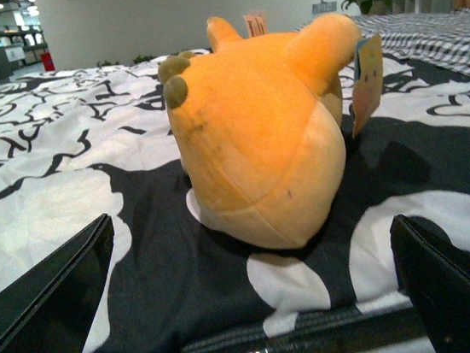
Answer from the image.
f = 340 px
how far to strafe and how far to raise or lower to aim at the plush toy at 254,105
Right: 0.9 cm and up: 0.0 cm.
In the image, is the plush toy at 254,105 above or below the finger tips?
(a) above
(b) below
(a)
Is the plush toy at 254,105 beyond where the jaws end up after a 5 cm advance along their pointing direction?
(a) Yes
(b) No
(a)
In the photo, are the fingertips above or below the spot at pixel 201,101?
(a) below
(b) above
(a)
